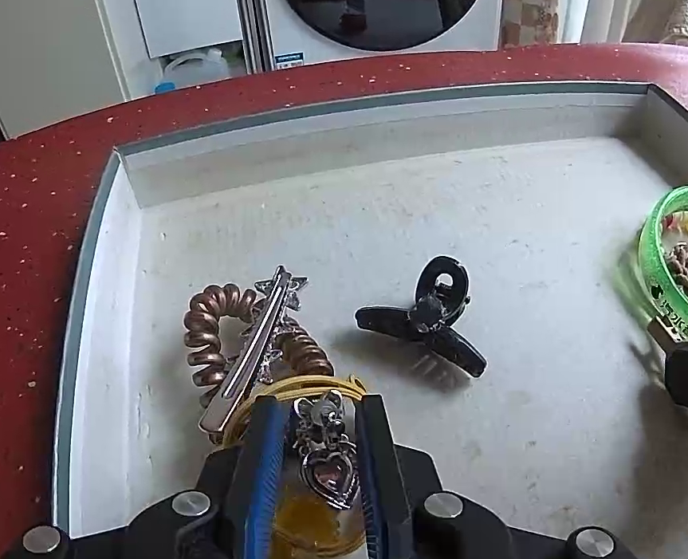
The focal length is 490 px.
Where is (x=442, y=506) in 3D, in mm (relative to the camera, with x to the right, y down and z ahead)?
(17, 39, 78)

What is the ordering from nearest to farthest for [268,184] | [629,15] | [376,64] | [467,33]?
[268,184]
[376,64]
[629,15]
[467,33]

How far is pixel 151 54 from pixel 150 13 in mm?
104

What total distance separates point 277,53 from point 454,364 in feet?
3.46

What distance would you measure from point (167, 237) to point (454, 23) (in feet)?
3.64

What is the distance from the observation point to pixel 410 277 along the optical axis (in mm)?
182

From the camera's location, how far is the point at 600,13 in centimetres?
95.0

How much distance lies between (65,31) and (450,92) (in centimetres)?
73.1

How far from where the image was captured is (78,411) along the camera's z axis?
4.75 inches

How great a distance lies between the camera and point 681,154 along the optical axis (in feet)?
0.72

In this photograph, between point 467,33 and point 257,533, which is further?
point 467,33

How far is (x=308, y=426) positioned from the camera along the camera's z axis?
5.14 inches

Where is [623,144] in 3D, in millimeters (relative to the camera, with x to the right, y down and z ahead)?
(160, -77, 242)

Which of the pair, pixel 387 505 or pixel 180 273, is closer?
pixel 387 505

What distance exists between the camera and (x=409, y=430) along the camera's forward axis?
142 mm

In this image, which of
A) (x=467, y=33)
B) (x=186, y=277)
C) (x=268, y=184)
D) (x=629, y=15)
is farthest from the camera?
(x=467, y=33)

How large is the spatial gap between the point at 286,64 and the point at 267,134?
3.163 ft

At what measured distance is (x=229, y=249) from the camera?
0.647 ft

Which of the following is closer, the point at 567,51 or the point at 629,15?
the point at 567,51

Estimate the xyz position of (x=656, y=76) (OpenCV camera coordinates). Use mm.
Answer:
(255, -164, 315)

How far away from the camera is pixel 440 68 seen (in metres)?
0.32

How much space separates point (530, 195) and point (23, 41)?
823 mm

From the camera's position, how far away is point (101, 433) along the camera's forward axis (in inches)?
5.09
